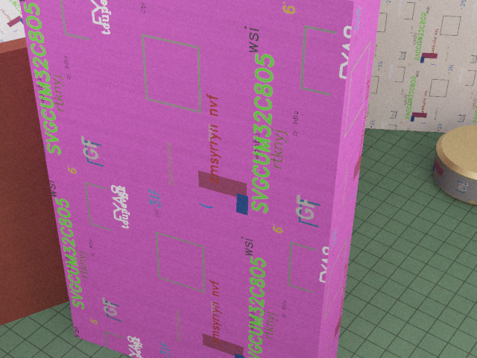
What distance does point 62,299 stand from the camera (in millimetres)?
631

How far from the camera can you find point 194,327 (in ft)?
1.783

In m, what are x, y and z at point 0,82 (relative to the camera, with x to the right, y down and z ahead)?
(-0.146, -0.059, 0.505)

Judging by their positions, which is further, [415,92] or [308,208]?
[415,92]

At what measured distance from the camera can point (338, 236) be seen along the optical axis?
1.555ft

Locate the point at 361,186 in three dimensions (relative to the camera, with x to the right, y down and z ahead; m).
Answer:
(0.112, 0.006, 0.752)

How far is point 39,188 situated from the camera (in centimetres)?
56.3

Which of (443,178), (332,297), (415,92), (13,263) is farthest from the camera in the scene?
(415,92)

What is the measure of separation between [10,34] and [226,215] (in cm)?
24.4

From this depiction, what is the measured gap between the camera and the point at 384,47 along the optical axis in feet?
2.520

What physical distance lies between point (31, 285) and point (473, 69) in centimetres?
44.7

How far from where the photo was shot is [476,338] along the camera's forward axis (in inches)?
24.00

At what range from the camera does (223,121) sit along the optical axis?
1.421ft

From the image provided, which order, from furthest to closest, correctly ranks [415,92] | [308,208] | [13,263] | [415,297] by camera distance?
1. [415,92]
2. [415,297]
3. [13,263]
4. [308,208]

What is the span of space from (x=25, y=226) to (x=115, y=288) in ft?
0.263

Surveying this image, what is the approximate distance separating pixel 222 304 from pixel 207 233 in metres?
0.057

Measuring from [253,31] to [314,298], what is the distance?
0.169 meters

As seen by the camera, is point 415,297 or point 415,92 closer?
point 415,297

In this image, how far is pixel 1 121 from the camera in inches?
20.48

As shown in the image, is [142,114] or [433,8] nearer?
[142,114]

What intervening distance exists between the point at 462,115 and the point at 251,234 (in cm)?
40.5

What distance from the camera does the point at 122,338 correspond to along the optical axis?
0.584 metres

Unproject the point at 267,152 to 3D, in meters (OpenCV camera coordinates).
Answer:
(0.015, -0.014, 0.433)
